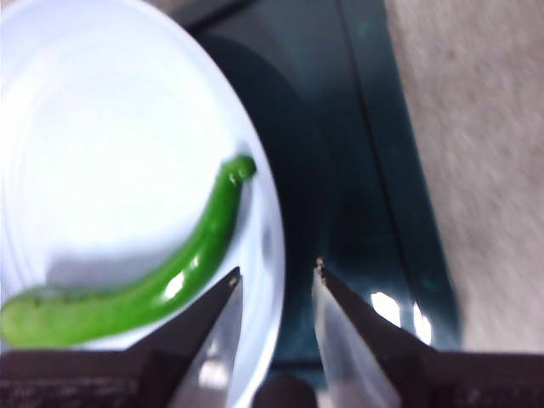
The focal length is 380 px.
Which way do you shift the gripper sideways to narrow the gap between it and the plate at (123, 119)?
Left.
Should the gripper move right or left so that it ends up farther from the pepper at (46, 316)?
Right.
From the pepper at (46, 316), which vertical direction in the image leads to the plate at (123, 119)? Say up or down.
Up.
